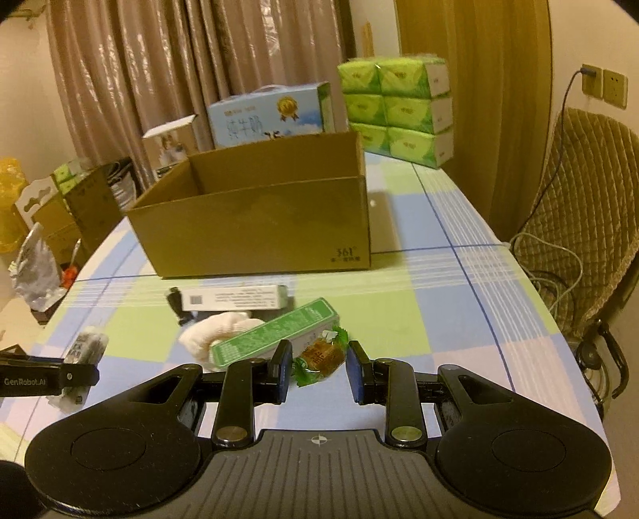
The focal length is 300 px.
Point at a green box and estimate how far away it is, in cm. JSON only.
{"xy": [302, 325], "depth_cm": 25.8}
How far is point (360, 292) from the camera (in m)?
0.362
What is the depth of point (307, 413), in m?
0.250
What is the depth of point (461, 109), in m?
0.653
